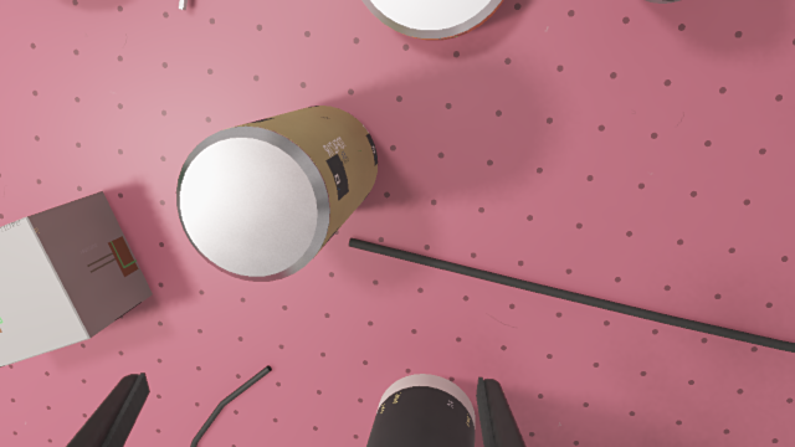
The can at (275, 190) is on the left or the right of the end effector? Answer: I'd say left.
State the lateral offset of the box at (63, 277) with respect to the gripper tips. Roughly is fine. Answer: 167 mm left, approximately.
What tool-frame translation puts the tip on the surface at (4, 440)? Roughly is fine. Answer: 280 mm left, 269 mm down and 211 mm forward, gripper frame.
depth from camera for the box at (63, 277)
Roughly is fine. Answer: About 329 mm.
how far away is the can at (275, 190) from the camera in this shot
Roughly is fine. Answer: It's about 235 mm away.
How far is the surface at (104, 325) from the end effector fingertips? Roughly is fine. Answer: 264 mm from the fingertips.
I need to center on the surface at (272, 302). Shift left or right? Answer: left
Would the hand remain short of the surface at (272, 302) following a 440 mm forward move along its axis? (Y/N) Answer: N
